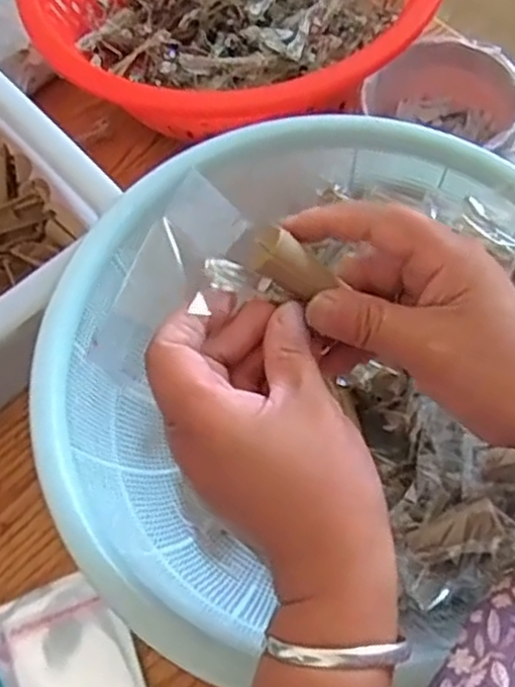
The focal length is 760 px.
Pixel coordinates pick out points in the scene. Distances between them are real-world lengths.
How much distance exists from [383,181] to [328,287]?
186 mm

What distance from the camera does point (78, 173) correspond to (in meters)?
0.483

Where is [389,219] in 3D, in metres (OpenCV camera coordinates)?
(0.057, -0.054, 0.324)

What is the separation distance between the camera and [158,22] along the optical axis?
640 millimetres

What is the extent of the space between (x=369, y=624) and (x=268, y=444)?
0.074 meters

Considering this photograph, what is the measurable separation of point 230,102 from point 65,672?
364 millimetres

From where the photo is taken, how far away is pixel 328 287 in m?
0.339

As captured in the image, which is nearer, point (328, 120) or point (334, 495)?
point (334, 495)

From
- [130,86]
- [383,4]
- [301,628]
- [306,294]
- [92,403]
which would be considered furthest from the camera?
[383,4]

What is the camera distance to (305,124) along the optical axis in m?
0.478

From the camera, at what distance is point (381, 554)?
0.950 ft

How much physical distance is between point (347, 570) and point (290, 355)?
89mm

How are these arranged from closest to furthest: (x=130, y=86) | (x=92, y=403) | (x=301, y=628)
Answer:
(x=301, y=628) < (x=92, y=403) < (x=130, y=86)

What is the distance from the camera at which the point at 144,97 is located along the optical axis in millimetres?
510

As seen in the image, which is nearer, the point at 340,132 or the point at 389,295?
the point at 389,295

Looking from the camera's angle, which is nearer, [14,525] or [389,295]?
[389,295]

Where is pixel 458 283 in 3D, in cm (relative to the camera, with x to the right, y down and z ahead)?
(8.4, -2.5, 31.5)

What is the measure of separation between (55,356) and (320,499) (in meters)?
0.192

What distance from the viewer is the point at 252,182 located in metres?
0.491

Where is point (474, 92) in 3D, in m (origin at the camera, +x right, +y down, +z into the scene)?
(0.169, -0.196, 0.574)

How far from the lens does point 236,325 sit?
337 mm

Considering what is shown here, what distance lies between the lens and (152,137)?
63.3 centimetres

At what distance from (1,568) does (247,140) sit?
0.313 m
